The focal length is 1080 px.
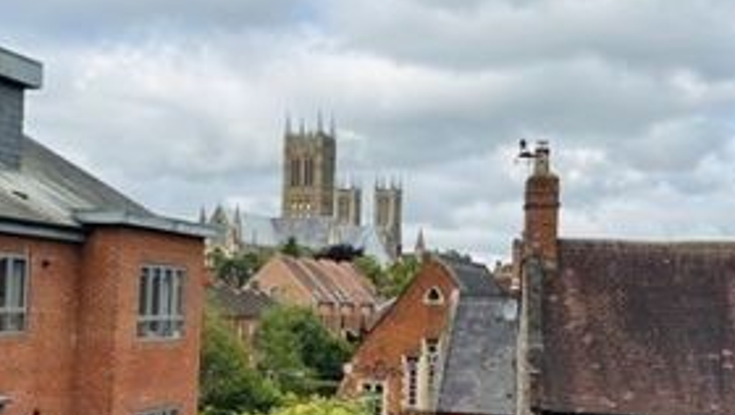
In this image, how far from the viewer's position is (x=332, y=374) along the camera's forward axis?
69.8 metres

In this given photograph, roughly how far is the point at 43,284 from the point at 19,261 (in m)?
0.76

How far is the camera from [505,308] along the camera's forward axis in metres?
40.1

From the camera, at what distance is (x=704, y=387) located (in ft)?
77.5

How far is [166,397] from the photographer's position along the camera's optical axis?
20.6 m

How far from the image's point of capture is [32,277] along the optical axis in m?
17.6

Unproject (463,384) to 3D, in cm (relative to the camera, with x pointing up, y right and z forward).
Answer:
(-638, 341, 3912)

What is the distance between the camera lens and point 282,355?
6361 cm

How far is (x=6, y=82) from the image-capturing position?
2028 cm

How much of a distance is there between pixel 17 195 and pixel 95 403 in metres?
3.89

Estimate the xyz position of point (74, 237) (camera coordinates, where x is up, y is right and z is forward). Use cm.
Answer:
(-52, -510, 1852)

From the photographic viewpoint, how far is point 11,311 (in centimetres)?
1709

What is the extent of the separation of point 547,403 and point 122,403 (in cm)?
924

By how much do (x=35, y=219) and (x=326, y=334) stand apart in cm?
5423

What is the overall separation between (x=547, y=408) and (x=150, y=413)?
8.42m

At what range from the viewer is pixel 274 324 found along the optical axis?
65874mm

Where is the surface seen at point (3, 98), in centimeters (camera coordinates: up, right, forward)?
(208, -693, 2026)
